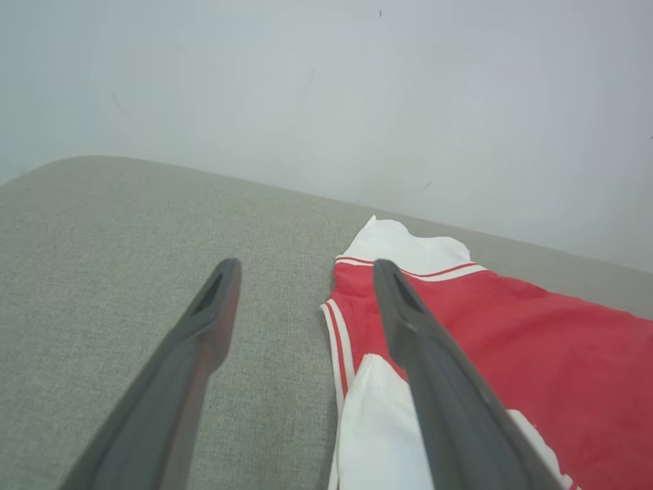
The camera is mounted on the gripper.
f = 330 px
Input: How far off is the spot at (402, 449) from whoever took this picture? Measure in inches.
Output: 6.7
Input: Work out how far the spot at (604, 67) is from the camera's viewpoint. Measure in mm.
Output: 596
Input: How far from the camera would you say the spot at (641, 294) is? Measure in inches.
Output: 19.0
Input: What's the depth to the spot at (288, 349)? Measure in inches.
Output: 8.8
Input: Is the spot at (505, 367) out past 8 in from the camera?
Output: Yep
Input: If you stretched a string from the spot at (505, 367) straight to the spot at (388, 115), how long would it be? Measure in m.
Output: 0.479
